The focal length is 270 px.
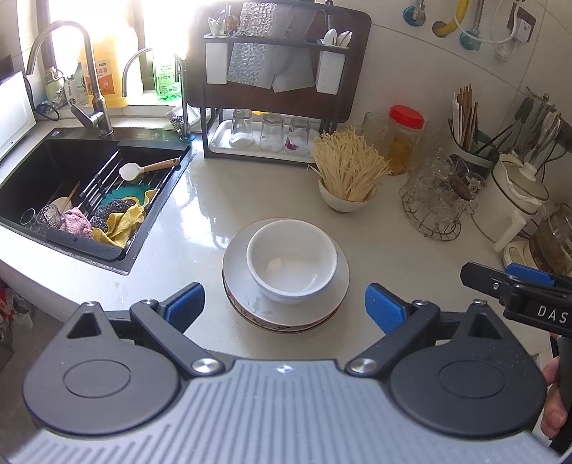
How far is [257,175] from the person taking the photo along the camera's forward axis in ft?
1.945

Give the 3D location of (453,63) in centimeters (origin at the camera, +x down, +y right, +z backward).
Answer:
(-41.5, 43.1, -49.1)

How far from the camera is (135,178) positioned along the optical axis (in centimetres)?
64.4

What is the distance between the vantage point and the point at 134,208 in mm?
536

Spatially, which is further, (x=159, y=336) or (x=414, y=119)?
(x=414, y=119)

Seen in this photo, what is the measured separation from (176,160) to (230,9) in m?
0.362

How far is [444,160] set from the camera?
1.705ft

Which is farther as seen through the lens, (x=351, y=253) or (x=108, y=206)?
(x=108, y=206)

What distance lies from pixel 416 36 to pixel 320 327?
2.199ft

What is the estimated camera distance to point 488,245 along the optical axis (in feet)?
1.789

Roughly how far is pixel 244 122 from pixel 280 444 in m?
0.676

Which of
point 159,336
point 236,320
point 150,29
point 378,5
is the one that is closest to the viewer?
point 159,336

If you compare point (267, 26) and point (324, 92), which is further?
point (324, 92)

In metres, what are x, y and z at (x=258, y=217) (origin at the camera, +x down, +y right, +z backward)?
(-0.013, -0.053, -0.513)

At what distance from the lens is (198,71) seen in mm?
454

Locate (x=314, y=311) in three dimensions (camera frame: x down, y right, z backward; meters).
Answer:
(0.115, 0.037, -0.340)

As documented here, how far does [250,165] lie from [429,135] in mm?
467

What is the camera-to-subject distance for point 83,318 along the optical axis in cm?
7.1

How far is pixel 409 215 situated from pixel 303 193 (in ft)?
0.818

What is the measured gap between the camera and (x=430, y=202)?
1.640ft

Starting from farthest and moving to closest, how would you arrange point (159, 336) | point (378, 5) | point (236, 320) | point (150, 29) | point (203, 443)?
1. point (150, 29)
2. point (378, 5)
3. point (236, 320)
4. point (159, 336)
5. point (203, 443)

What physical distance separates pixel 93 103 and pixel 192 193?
18.20 inches

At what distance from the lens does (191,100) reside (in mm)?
605
